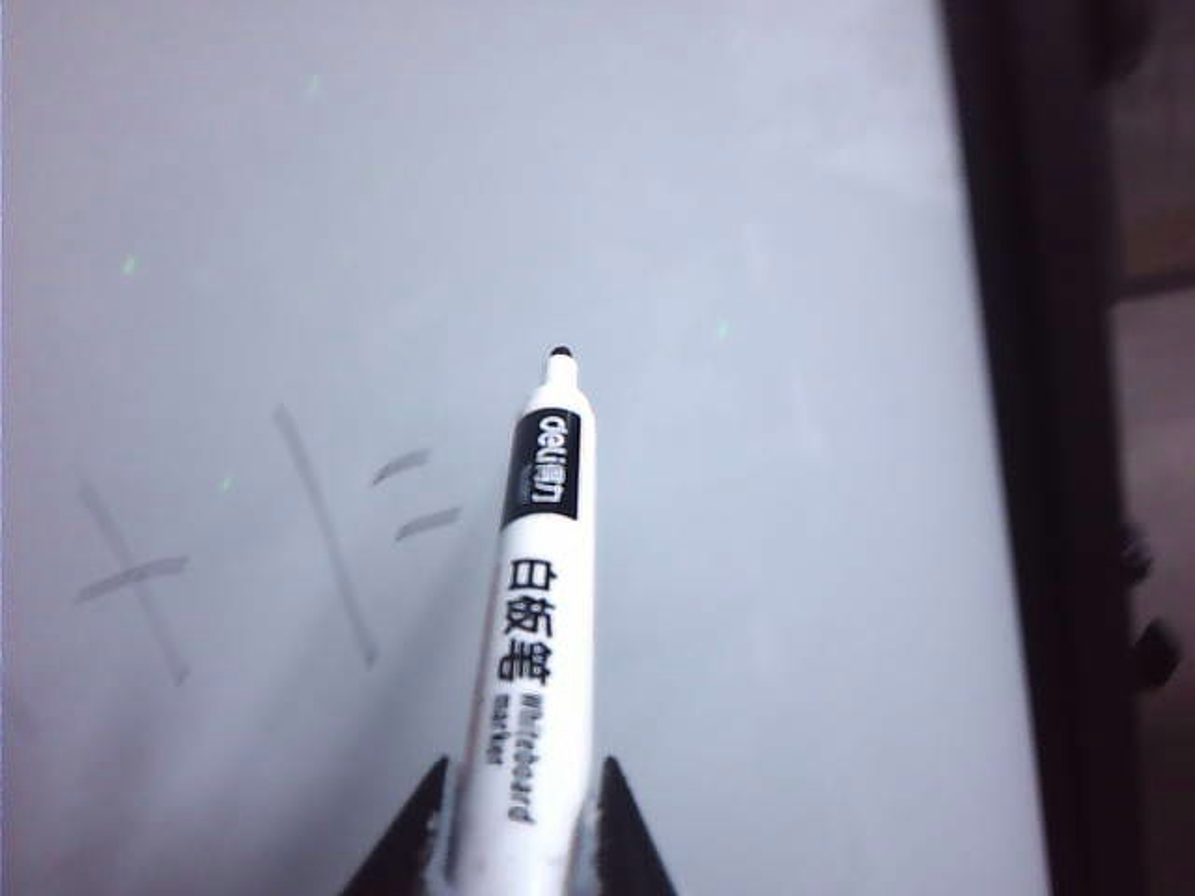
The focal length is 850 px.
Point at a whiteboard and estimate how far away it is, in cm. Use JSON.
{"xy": [785, 224], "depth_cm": 29.1}
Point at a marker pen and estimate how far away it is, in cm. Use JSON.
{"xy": [533, 637], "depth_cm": 10.6}
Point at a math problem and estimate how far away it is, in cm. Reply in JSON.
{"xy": [327, 532], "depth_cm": 36.0}
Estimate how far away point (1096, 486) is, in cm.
30.2
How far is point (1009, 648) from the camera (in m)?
0.351
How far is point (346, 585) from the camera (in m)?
0.370
